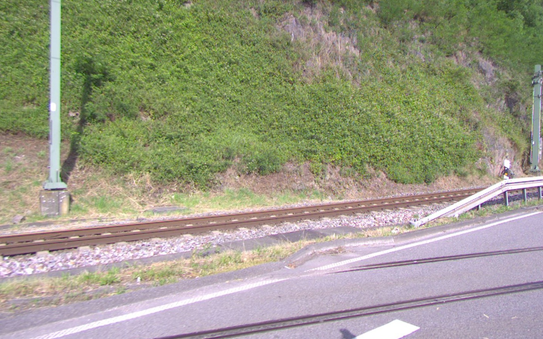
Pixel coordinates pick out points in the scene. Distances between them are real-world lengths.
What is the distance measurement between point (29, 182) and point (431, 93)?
2185 cm

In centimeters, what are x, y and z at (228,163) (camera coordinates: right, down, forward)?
(-147, -21, 1379)

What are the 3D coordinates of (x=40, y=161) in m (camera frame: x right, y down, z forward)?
(-6.62, -0.22, 11.84)

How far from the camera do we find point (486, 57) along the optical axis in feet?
102

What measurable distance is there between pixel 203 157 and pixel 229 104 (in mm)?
4335

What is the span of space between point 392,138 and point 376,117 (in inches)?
80.2

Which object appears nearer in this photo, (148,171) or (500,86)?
(148,171)

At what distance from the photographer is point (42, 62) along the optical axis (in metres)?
15.1

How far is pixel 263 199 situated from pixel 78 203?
5.29m

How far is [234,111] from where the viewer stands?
17.2 meters

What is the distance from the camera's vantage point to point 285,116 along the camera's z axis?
702 inches

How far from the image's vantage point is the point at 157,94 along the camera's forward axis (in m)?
15.8

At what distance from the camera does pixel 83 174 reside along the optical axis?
11954mm

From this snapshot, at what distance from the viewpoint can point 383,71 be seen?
81.2 ft

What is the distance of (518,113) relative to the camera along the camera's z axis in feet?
98.7

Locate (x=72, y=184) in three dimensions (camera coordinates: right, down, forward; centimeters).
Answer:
(-555, 39, 1152)

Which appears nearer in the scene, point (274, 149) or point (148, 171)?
point (148, 171)

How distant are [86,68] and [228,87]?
5753 millimetres

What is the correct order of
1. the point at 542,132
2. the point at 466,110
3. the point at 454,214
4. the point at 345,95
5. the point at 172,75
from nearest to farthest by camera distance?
the point at 454,214 → the point at 172,75 → the point at 345,95 → the point at 466,110 → the point at 542,132

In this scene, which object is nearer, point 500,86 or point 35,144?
point 35,144

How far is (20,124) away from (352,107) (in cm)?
1356

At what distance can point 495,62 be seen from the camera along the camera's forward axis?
1261 inches

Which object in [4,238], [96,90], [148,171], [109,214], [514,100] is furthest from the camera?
[514,100]
